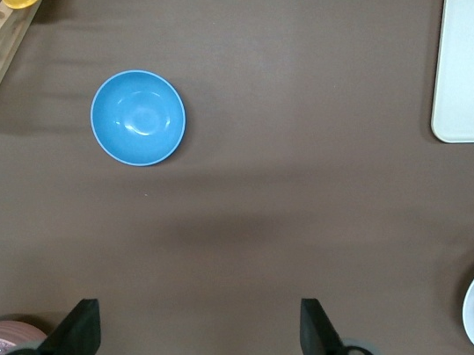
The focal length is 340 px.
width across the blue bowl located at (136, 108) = 13.4 cm
